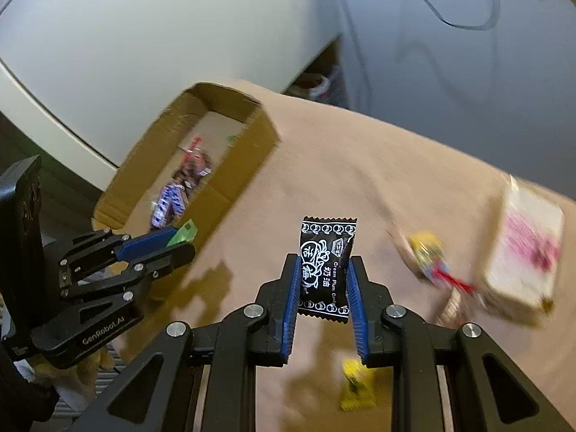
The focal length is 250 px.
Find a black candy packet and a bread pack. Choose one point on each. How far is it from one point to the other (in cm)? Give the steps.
Black candy packet: at (326, 264), depth ≈ 11.1 cm
Bread pack: at (525, 256), depth ≈ 14.7 cm
Difference across the image ≈ 15.9 cm
Depth difference = 14.7 − 11.1 = 3.6 cm
Distance = √(difference across the image² + depth difference²) = √(15.9² + 3.6²) = 16.3 cm
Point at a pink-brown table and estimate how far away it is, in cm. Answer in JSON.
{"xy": [361, 169], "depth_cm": 25.5}
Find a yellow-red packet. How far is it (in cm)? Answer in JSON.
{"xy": [428, 254], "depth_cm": 18.9}
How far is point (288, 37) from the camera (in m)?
0.46
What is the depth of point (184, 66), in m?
0.31
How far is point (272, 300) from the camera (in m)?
0.08
